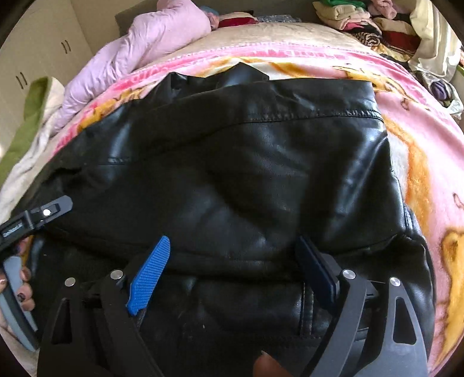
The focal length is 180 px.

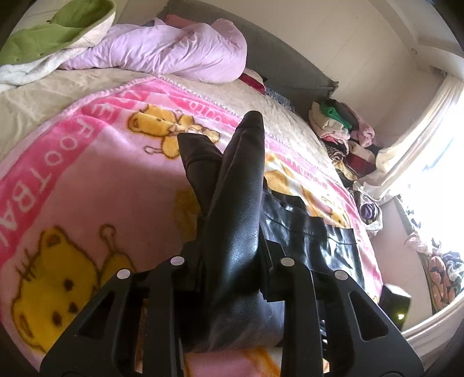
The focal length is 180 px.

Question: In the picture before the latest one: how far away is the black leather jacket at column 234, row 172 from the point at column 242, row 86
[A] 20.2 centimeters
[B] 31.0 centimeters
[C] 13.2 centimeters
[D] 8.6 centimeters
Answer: D

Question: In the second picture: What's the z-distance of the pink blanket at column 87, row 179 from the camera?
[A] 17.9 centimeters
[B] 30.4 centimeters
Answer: A

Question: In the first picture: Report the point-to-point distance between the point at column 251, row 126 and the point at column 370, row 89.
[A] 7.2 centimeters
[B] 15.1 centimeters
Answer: B

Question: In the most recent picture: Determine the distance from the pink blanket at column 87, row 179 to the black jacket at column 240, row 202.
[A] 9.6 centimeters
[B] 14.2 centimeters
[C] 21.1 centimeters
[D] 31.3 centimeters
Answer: C

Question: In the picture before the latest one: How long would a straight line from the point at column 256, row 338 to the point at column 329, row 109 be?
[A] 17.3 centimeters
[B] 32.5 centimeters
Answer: A

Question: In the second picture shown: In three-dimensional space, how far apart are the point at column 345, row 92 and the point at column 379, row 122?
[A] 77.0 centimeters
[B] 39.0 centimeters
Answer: A

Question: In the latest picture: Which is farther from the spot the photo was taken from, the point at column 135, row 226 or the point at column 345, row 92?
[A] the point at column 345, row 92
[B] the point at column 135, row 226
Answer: A

